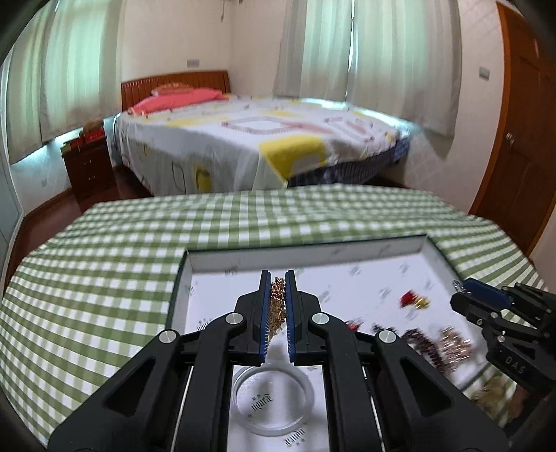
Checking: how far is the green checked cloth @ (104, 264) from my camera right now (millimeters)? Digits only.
226

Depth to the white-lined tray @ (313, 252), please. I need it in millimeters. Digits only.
245

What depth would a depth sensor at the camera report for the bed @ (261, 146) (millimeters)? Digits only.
430

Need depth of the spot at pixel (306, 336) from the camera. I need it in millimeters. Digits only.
69

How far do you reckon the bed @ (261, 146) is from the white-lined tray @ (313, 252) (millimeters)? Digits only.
281

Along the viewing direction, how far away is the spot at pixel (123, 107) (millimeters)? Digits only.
1463

